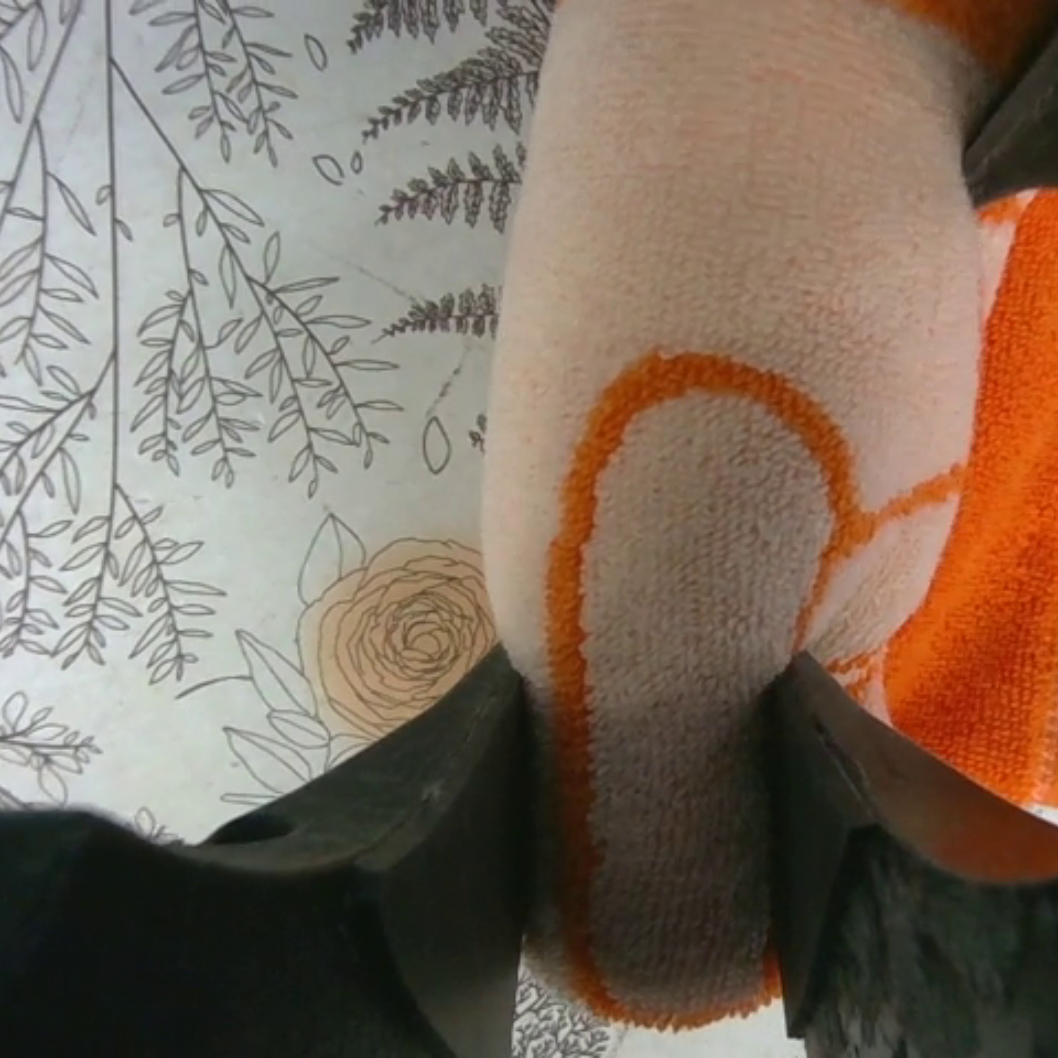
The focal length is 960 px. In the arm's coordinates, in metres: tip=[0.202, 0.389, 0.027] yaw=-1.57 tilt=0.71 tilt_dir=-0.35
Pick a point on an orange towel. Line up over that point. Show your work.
Orange towel: at (843, 380)
Where the gripper would land: (648, 651)
Error right in the image: about 0.013 m
Error up in the image: about 0.044 m
Image right, in the arm's axes = (cos(yaw), sin(yaw)) = (cos(-1.57), sin(-1.57)) = (0.001, -1.000)
Image up, in the arm's axes = (-sin(yaw), cos(yaw)) = (1.000, 0.001)
Move = error right * image right + error up * image up = 0.013 * (0.001, -1.000) + 0.044 * (1.000, 0.001) = (0.044, -0.013) m
New position = tip + move = (0.202, 0.389) + (0.044, -0.013) = (0.246, 0.376) m
Length of the move = sqrt(0.044^2 + (-0.013)^2) = 0.046 m
Lined up before the move (within 0.02 m)? 0.046 >= 0.02, so no
